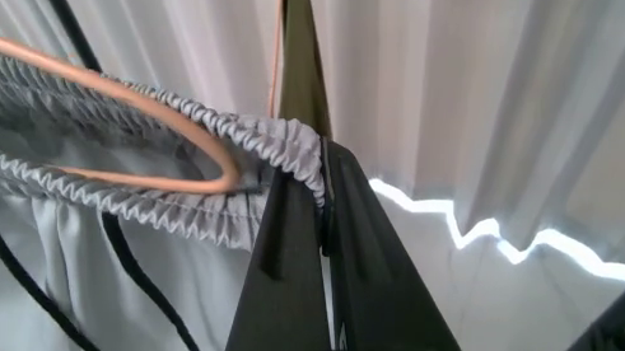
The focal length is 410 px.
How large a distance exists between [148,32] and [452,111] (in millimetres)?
1085

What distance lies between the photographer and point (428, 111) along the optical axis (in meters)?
1.182

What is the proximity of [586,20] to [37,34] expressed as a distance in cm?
197.4

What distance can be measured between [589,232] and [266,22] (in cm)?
113.3

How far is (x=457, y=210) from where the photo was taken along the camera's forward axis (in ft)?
4.597

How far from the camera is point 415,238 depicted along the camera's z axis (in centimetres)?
142.1

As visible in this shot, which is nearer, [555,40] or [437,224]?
[555,40]

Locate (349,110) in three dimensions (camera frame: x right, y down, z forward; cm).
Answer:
(11.2, -20.4, 129.4)

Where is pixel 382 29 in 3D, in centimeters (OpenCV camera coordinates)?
(17.8, -37.6, 107.0)

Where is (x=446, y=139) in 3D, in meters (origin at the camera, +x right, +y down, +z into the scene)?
(0.386, -0.105, 1.231)

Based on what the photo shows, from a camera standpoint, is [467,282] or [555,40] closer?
[555,40]

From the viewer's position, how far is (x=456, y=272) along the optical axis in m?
1.343

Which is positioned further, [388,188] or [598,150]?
[388,188]

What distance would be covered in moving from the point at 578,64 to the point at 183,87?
1.273 meters

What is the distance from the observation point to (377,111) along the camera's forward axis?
1270 mm

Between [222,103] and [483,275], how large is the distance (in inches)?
41.43

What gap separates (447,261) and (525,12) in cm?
78.2

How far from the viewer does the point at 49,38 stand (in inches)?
65.49

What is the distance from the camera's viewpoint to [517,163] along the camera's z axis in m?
1.191

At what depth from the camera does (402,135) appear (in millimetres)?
1287

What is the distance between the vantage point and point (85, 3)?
1.448 metres
